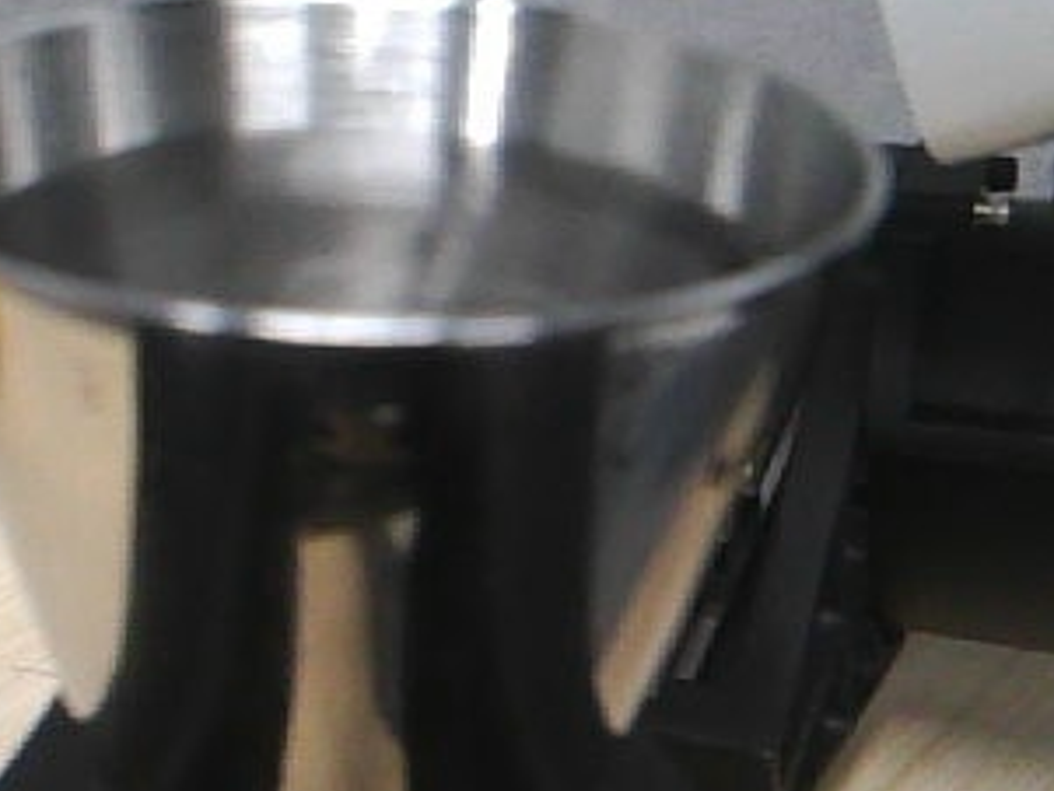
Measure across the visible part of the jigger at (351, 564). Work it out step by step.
True span ≈ 3.5 cm
Opposite edges: (58, 665), (783, 416)
Apparent span = √((783 − 58)² + (665 − 416)²) = 767 px
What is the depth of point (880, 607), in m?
0.239
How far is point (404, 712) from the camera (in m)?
0.075
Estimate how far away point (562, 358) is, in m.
0.065
